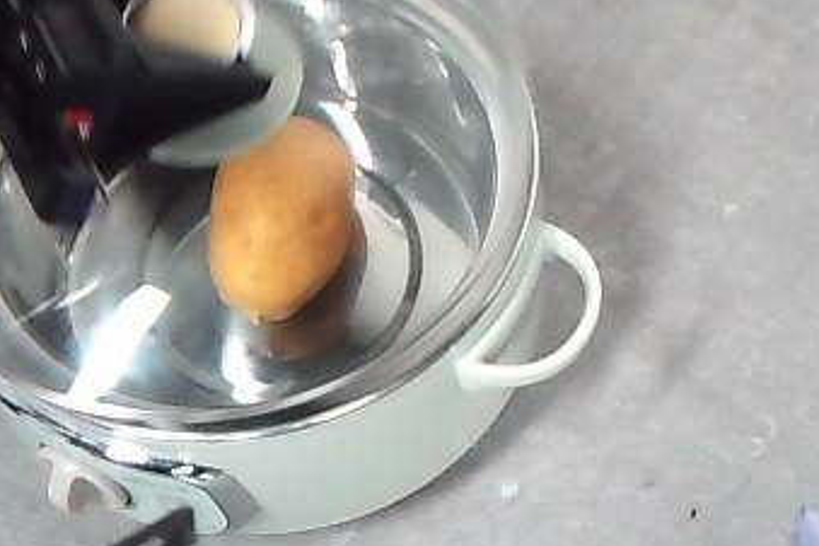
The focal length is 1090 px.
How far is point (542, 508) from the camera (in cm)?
50.6
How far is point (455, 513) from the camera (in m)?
0.506
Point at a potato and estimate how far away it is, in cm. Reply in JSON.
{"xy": [283, 221], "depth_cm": 44.9}
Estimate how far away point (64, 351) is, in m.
0.421
